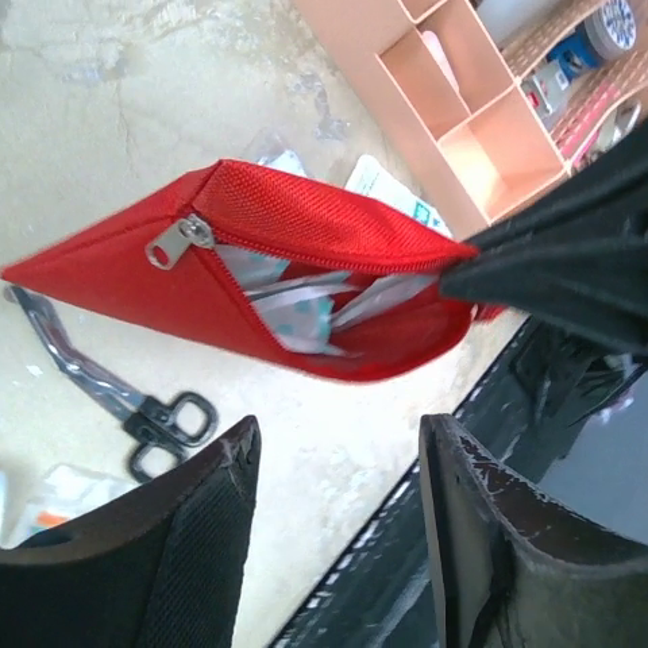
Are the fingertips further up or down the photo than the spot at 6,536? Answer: Up.
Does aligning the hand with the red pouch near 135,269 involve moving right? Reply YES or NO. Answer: NO.
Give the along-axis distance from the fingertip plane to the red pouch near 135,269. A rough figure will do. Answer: Approximately 6cm.
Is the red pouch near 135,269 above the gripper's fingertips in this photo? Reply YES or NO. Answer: YES.
